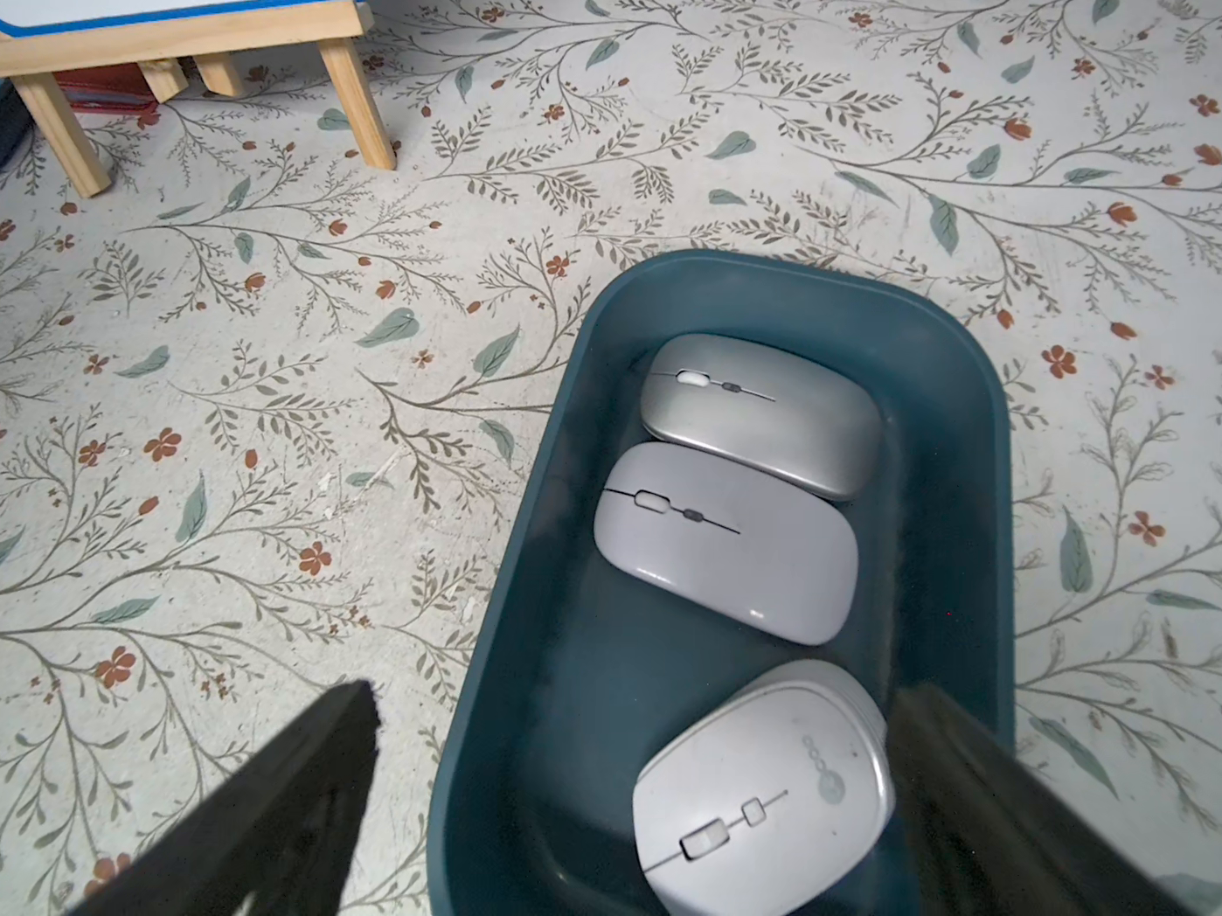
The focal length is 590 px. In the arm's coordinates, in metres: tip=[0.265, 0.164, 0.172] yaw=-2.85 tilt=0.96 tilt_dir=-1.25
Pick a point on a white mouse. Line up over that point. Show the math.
White mouse: pixel (767, 783)
Where the gripper would land: (660, 718)
Offset right in the image ≈ 0.037 m
Offset up in the image ≈ -0.017 m
Image right, in the arm's axes = (cos(yaw), sin(yaw)) = (cos(-2.85), sin(-2.85)) = (-0.958, -0.287)
Image up, in the arm's axes = (-sin(yaw), cos(yaw)) = (0.287, -0.958)
Move = offset right * image right + offset up * image up = 0.037 * (-0.958, -0.287) + (-0.017) * (0.287, -0.958) = (-0.040, 0.006) m
New position = tip + move = (0.265, 0.164) + (-0.040, 0.006) = (0.225, 0.170) m
Distance to move = sqrt((-0.040)^2 + 0.006^2) = 0.040 m
Lined up before moving (within 0.02 m)? 0.040 >= 0.02, so no
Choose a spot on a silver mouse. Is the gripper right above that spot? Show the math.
Silver mouse: pixel (762, 412)
Where the gripper would land: (660, 718)
Offset right in the image ≈ 0.048 m
Offset up in the image ≈ 0.113 m
Image right, in the arm's axes = (cos(yaw), sin(yaw)) = (cos(-2.85), sin(-2.85)) = (-0.958, -0.287)
Image up, in the arm's axes = (-sin(yaw), cos(yaw)) = (0.287, -0.958)
Move = offset right * image right + offset up * image up = 0.048 * (-0.958, -0.287) + 0.113 * (0.287, -0.958) = (-0.014, -0.122) m
New position = tip + move = (0.265, 0.164) + (-0.014, -0.122) = (0.251, 0.042) m
Distance to move = sqrt((-0.014)^2 + (-0.122)^2) = 0.123 m
Lined up (within 0.02 m)? 0.123 >= 0.02, so no
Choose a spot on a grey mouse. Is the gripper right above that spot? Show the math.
Grey mouse: pixel (726, 543)
Where the gripper would land: (660, 718)
Offset right in the image ≈ 0.028 m
Offset up in the image ≈ 0.058 m
Image right, in the arm's axes = (cos(yaw), sin(yaw)) = (cos(-2.85), sin(-2.85)) = (-0.958, -0.287)
Image up, in the arm's axes = (-sin(yaw), cos(yaw)) = (0.287, -0.958)
Move = offset right * image right + offset up * image up = 0.028 * (-0.958, -0.287) + 0.058 * (0.287, -0.958) = (-0.010, -0.064) m
New position = tip + move = (0.265, 0.164) + (-0.010, -0.064) = (0.255, 0.100) m
Distance to move = sqrt((-0.010)^2 + (-0.064)^2) = 0.065 m
Lined up (within 0.02 m)? 0.065 >= 0.02, so no
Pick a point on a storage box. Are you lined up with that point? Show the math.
Storage box: pixel (734, 294)
Where the gripper would land: (660, 718)
Offset right in the image ≈ 0.037 m
Offset up in the image ≈ 0.161 m
Image right, in the arm's axes = (cos(yaw), sin(yaw)) = (cos(-2.85), sin(-2.85)) = (-0.958, -0.287)
Image up, in the arm's axes = (-sin(yaw), cos(yaw)) = (0.287, -0.958)
Move = offset right * image right + offset up * image up = 0.037 * (-0.958, -0.287) + 0.161 * (0.287, -0.958) = (0.011, -0.165) m
New position = tip + move = (0.265, 0.164) + (0.011, -0.165) = (0.276, -0.001) m
Distance to move = sqrt(0.011^2 + (-0.165)^2) = 0.165 m
Lined up (within 0.02 m)? 0.165 >= 0.02, so no
